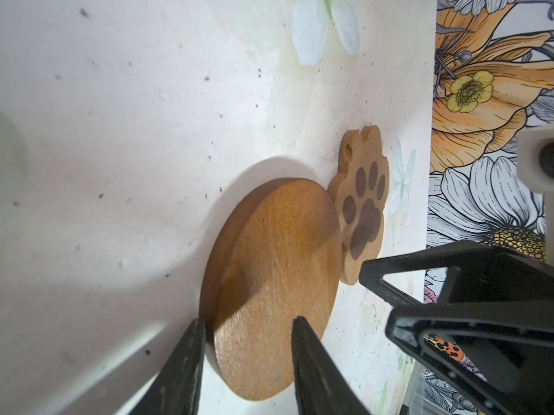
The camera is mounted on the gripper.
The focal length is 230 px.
does the surface at [344, 121] sit closer to the lens than the surface at [263, 362] does
no
Give me the direct distance from the surface at [344, 121] to the surface at [82, 313].
Straight line: 7.1 in.
How much deeper does the surface at [363, 90] sit in the image than the surface at [514, 257]?
1.7 in more distance.
I want to know how far the surface at [119, 389] is from the surface at [514, 257].
8.2 in
Distance of the surface at [171, 316] from the lens?
It's about 3.4 in away.
